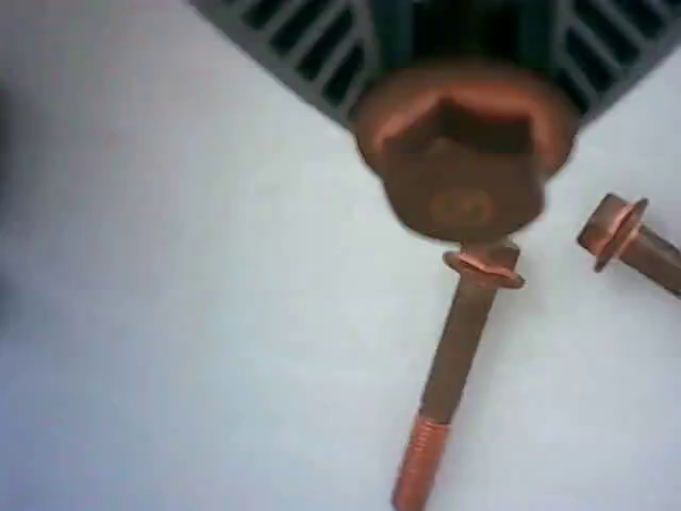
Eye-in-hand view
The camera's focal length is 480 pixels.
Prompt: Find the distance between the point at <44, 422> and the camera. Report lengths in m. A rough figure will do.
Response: Looks like 0.24 meters.

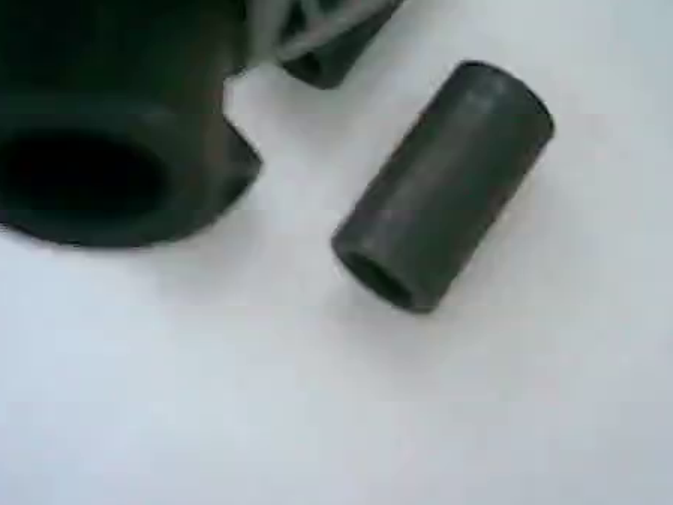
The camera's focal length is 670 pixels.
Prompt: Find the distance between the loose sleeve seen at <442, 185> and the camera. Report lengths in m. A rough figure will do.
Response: Looks like 0.19 meters.

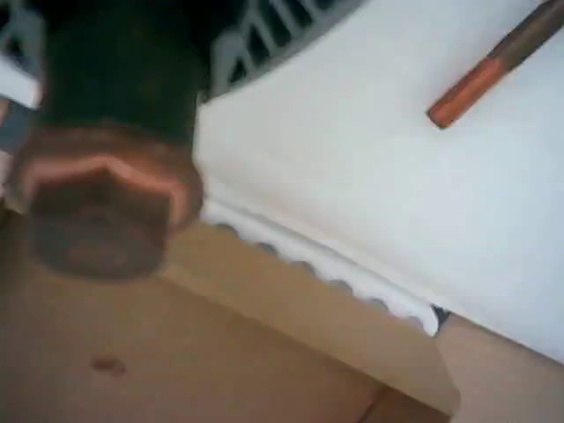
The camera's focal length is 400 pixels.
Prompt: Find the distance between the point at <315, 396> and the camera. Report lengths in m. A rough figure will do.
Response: Looks like 0.25 meters.

